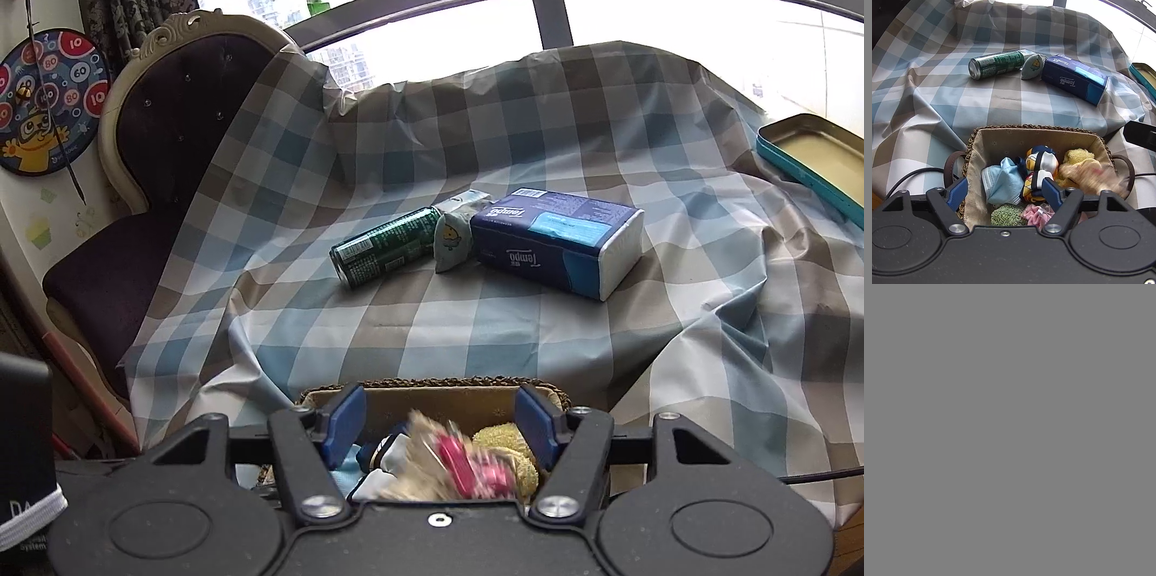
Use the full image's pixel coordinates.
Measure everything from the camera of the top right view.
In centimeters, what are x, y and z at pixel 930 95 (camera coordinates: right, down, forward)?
(-18.2, -10.2, 31.2)

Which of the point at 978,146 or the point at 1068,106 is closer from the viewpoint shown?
the point at 978,146

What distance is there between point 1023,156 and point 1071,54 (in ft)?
1.765

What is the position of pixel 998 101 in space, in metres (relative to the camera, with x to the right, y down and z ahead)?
(-0.030, -0.082, 0.317)

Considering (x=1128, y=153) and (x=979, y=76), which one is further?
(x=979, y=76)

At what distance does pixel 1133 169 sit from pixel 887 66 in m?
0.701

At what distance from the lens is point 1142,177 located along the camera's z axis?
219 mm

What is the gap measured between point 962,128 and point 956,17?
540 mm

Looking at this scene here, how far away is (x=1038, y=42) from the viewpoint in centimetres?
58.5

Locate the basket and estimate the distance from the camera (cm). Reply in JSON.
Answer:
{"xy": [980, 141], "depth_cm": 24.8}

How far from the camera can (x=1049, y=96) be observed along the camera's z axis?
1.134ft

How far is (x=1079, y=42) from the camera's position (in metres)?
0.578

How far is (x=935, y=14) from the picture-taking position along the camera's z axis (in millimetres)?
435

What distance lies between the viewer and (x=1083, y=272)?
3.6cm

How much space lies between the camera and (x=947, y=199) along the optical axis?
95mm

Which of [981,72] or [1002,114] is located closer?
[1002,114]

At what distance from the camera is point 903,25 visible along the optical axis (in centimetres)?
36.8

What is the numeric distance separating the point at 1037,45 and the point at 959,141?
53.7 cm
